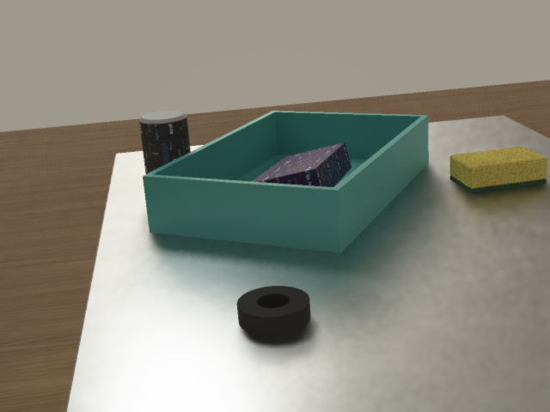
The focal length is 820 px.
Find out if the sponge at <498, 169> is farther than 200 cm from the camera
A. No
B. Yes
A.
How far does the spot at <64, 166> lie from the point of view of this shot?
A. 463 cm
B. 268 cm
A.
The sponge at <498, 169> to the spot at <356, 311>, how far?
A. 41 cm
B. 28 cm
A.
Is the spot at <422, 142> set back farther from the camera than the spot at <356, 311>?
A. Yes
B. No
A.
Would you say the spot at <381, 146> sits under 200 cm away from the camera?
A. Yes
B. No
A.
